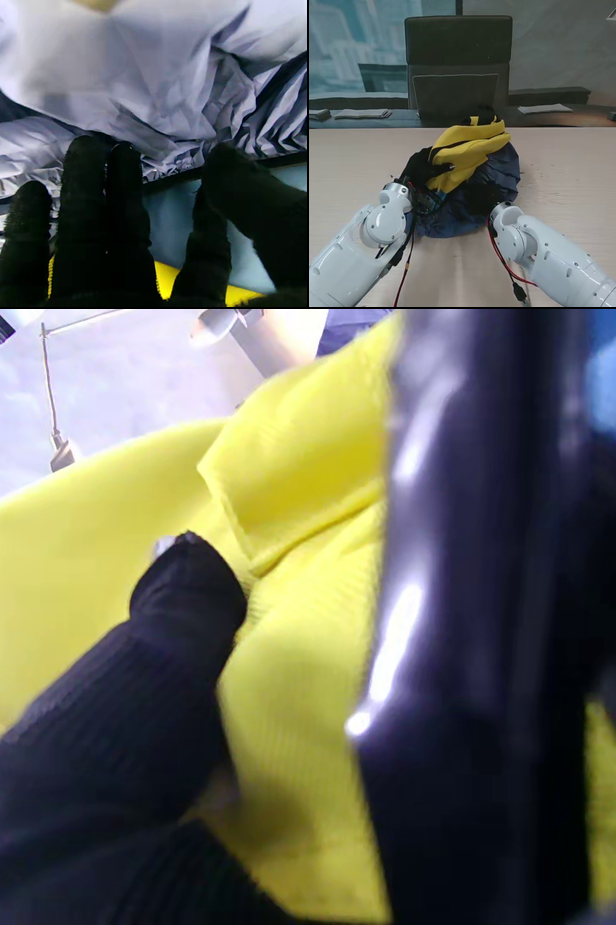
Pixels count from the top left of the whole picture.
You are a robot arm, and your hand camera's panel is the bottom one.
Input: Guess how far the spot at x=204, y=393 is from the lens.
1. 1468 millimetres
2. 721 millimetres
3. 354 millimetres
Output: 2. 721 millimetres
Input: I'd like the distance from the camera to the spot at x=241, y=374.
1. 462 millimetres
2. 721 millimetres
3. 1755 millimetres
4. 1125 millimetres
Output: 2. 721 millimetres
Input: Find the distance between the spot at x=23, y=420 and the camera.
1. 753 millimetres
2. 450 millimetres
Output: 1. 753 millimetres
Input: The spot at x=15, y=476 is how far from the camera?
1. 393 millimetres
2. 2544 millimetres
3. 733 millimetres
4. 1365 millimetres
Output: 3. 733 millimetres
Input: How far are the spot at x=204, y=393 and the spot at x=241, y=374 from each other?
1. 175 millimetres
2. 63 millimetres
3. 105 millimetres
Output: 2. 63 millimetres
